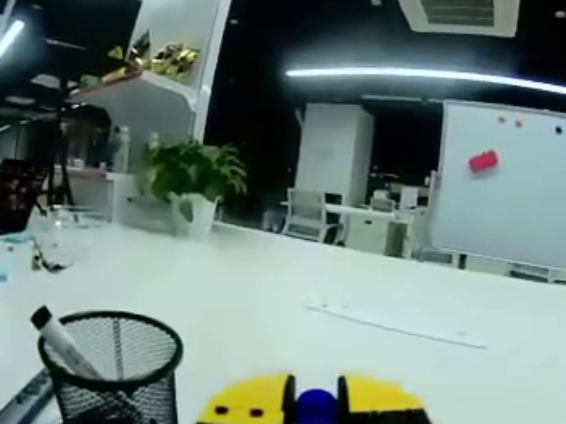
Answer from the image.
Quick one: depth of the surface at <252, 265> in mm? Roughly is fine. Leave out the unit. 791
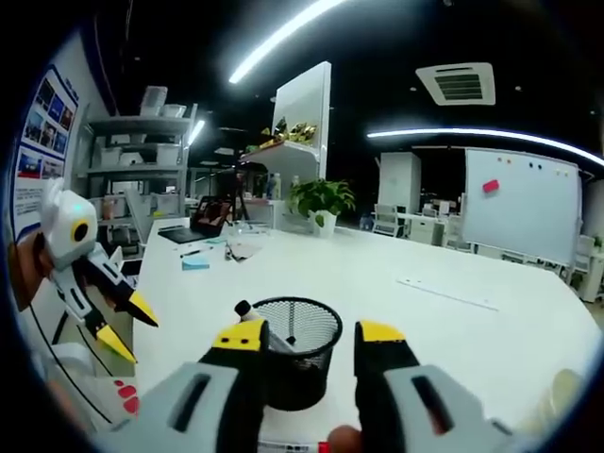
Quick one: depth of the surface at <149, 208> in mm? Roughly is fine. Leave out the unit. 1815
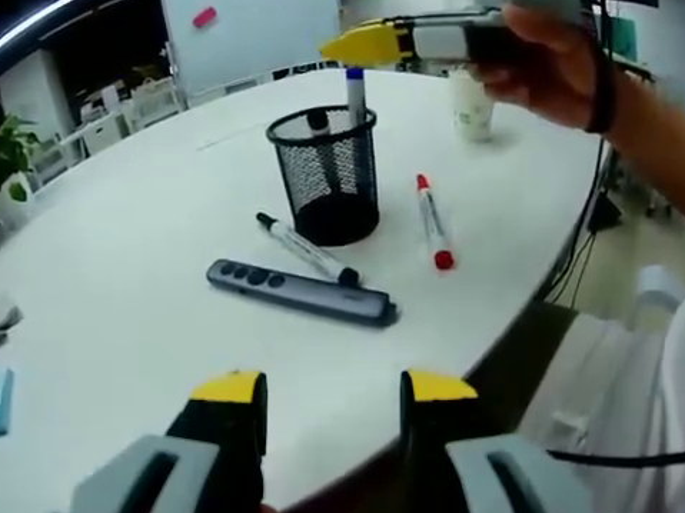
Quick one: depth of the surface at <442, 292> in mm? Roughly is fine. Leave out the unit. 206
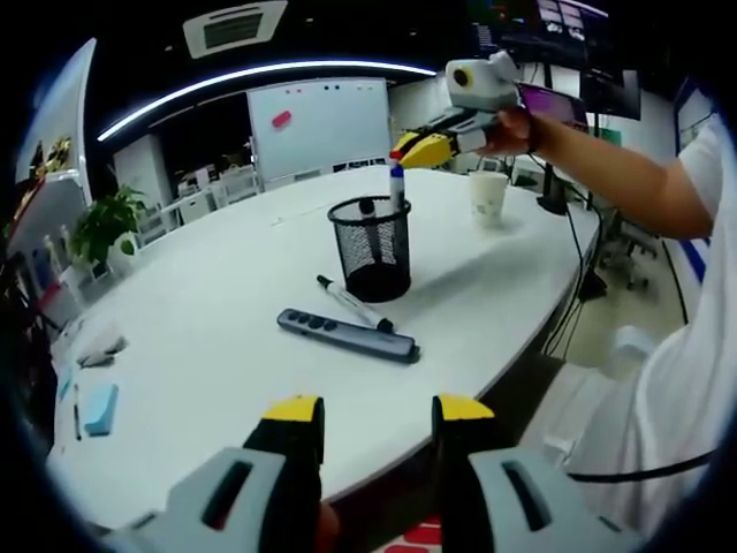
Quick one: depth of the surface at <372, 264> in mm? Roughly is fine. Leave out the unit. 245
